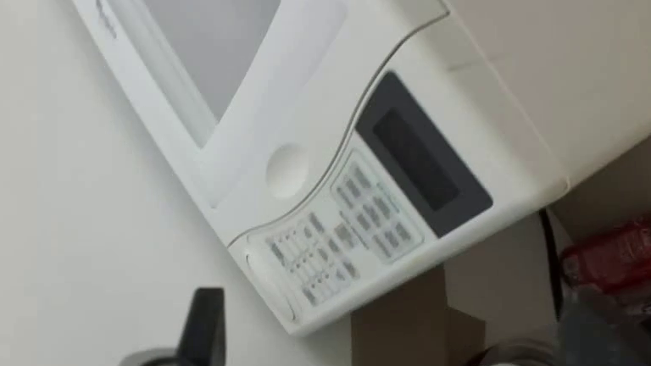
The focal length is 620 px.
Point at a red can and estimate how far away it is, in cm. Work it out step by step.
Location: (615, 257)
Edge pixels: (617, 226), (636, 283)
Size in the image = sqrt((636 - 617)^2 + (283 - 226)^2) = 60 px
Real size ≈ 5.9 cm
Depth = focal length * real size / size in the image = 620 * 5.9 / 60 = 61.0 cm
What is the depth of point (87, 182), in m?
0.53
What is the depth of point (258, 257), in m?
0.50
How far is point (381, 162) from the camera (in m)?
0.35
